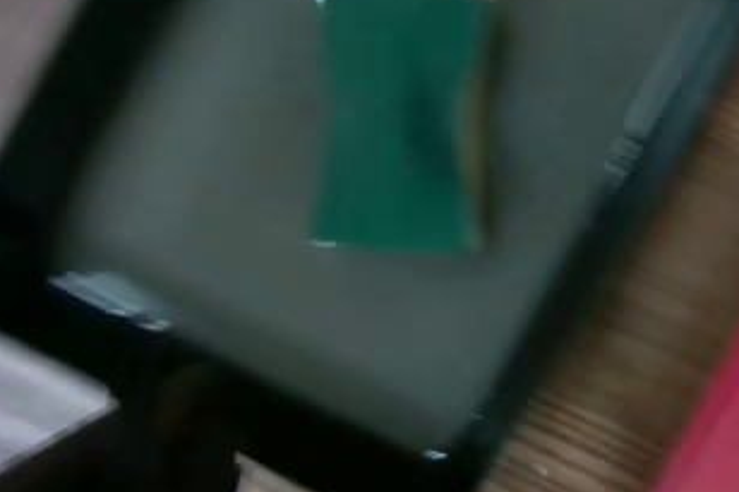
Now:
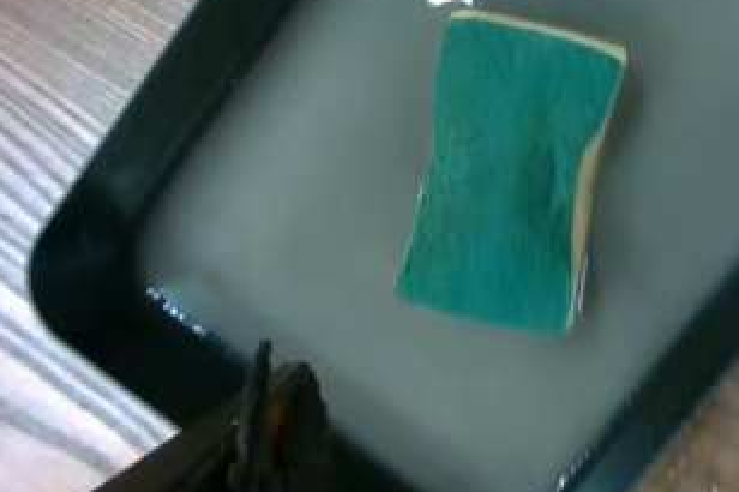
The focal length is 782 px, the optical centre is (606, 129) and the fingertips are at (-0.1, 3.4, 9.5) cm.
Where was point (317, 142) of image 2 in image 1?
[217, 116]
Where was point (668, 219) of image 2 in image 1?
[548, 141]
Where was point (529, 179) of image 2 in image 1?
[417, 117]
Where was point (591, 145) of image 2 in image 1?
[468, 77]
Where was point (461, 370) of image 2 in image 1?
[380, 306]
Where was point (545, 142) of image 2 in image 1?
[427, 80]
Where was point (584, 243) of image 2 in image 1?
[478, 170]
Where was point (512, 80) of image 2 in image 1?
[390, 27]
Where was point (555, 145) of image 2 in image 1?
[436, 81]
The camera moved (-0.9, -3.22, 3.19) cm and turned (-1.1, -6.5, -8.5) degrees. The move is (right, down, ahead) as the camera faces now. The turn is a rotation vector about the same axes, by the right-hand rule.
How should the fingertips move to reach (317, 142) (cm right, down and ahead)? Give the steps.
In image 1: (217, 116)
Lens distortion: small
With the camera's turn undone = (217, 116) rotated by (1.1, 6.5, 8.5) degrees = (328, 54)
Shift in y = 54 - 142 = -88 px
Pixels from centre = 54 - 129 = -75 px
Depth = (focal length × move down - pixels from centre × move ahead) / shift = (782 × (-3.22) - (-75) × 3.19) / (-88) = (-2518.04 - (-239.25)) / (-88) = -2278.79 / (-88) = 25.9 cm
Right of the camera = (x - centre x) × depth / focal length = (317 - 606) × 25.9 / 782 = -9.6 cm
Down from the camera = (y - centre y) × depth / focal length = (142 - 129) × 25.9 / 782 = 0.4 cm
From the fingertips = (right, down, depth) - fingertips = (-9.6, 0.4, 25.9) - (-0.1, 3.4, 9.5) = (-9.5, -3.0, 16.4) cm
Would closing now pinch that exact spot? no
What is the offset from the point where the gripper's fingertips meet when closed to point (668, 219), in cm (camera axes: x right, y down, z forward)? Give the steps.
In image 1: (548, 141)
Lens distortion: small
With the camera's turn undone = (548, 141) rotated by (1.1, 6.5, 8.5) degrees = (636, 124)
Shift in y = 124 - 219 = -95 px
Pixels from centre = 124 - 129 = -5 px
Depth = (focal length × move down - pixels from centre × move ahead) / shift = (782 × (-3.22) - (-5) × 3.19) / (-95) = (-2518.04 - (-15.95)) / (-95) = -2502.09 / (-95) = 26.3 cm
Right of the camera = (x - centre x) × depth / focal length = (668 - 606) × 26.3 / 782 = 2.1 cm
Down from the camera = (y - centre y) × depth / focal length = (219 - 129) × 26.3 / 782 = 3.0 cm
From the fingertips = (right, down, depth) - fingertips = (2.1, 3.0, 26.3) - (-0.1, 3.4, 9.5) = (2.2, -0.4, 16.8) cm
Would closing now pinch that exact spot? no
